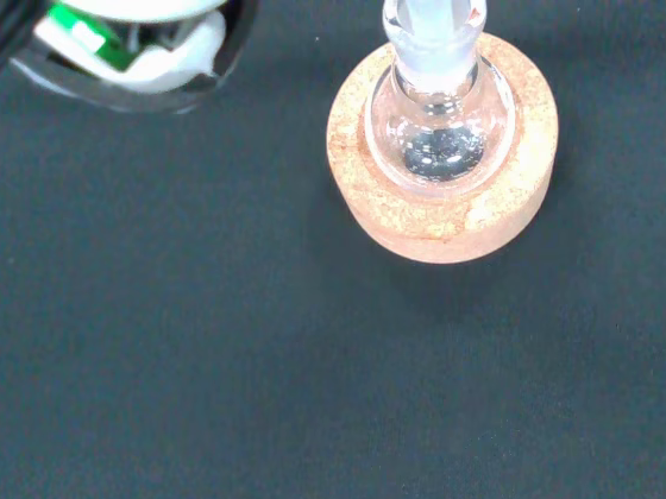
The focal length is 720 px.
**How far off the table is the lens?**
0.26 m.

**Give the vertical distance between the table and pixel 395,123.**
0.04 m.

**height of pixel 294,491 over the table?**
0.00 m.

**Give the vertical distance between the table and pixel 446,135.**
0.04 m.

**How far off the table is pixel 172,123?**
0.00 m.

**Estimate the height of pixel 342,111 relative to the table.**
0.03 m.

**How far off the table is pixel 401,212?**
0.03 m.

